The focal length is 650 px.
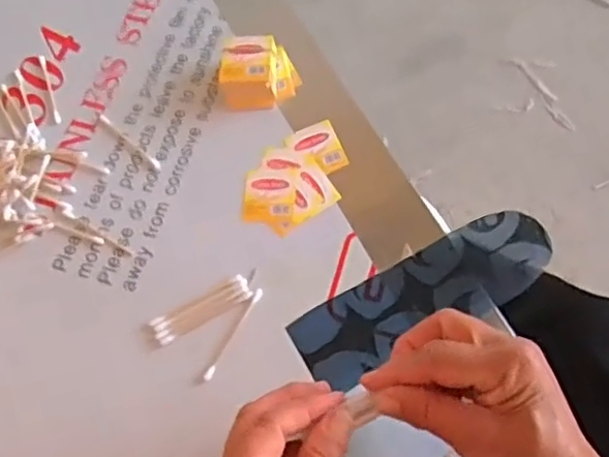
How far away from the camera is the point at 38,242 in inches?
19.62

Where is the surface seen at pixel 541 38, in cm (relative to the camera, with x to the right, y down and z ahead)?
(38.5, -30.8, 104.2)

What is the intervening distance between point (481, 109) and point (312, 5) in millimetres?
314

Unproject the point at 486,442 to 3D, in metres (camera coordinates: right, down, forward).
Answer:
(0.087, 0.102, 0.317)

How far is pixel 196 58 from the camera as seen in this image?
0.550 metres

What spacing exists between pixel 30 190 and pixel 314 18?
2.157ft

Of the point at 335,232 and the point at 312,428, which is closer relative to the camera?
the point at 312,428

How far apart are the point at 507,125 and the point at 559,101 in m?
0.096

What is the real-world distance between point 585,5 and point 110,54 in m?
0.831

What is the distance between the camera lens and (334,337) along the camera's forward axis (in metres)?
0.454

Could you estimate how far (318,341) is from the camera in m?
0.454

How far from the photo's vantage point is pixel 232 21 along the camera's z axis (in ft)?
1.840

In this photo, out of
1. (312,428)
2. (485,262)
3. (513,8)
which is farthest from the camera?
(513,8)

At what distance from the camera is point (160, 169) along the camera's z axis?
514 mm

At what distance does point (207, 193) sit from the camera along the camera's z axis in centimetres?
50.3

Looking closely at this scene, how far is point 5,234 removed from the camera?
49.8 cm

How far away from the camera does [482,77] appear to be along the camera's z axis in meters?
1.017

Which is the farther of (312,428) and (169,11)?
(169,11)

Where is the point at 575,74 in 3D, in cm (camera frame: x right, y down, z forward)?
(42.8, -24.3, 101.6)

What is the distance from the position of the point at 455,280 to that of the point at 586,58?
2.385 ft

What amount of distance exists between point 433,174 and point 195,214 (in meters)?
0.560

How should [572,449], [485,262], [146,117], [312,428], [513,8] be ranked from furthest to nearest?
[513,8] > [146,117] > [485,262] > [312,428] > [572,449]

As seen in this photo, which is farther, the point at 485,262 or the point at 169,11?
the point at 169,11
